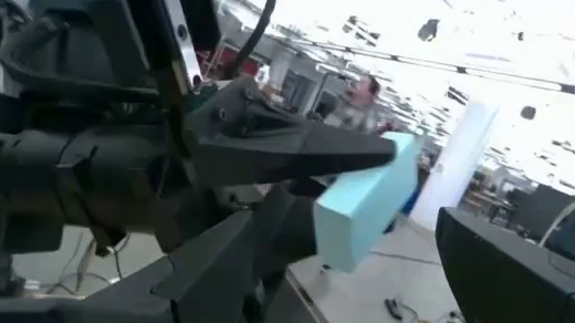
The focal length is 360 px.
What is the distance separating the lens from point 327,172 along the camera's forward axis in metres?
0.146

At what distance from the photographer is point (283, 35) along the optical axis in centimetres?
518.3

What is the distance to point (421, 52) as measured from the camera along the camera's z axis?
4558 mm

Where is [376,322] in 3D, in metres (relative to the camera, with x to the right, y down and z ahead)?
(0.695, 1.252, 2.714)

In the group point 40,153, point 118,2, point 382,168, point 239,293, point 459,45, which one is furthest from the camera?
point 459,45

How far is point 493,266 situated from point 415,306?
3620 millimetres

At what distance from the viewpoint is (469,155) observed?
3.772m

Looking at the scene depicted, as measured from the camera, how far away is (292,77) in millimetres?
5151

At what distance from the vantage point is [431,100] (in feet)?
15.400

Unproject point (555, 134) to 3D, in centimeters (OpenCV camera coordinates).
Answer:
(307.0, -31.2, 385.5)

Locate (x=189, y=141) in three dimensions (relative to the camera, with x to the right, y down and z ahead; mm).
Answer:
(-38, -8, 144)

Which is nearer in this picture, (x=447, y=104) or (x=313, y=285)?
(x=313, y=285)

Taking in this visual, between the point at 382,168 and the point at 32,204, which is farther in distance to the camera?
the point at 32,204

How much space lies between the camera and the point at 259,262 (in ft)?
0.565

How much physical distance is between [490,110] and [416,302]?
2072 mm

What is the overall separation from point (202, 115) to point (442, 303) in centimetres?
397.9

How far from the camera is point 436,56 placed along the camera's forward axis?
449.5 cm

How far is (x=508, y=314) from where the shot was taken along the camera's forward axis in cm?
6.9

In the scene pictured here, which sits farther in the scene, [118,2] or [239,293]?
[118,2]

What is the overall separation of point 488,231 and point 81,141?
0.193 m

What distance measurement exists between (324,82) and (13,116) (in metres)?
4.959

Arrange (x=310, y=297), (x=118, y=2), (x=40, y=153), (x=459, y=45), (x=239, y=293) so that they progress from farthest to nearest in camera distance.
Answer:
1. (x=459, y=45)
2. (x=310, y=297)
3. (x=40, y=153)
4. (x=118, y=2)
5. (x=239, y=293)

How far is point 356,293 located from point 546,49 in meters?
3.388
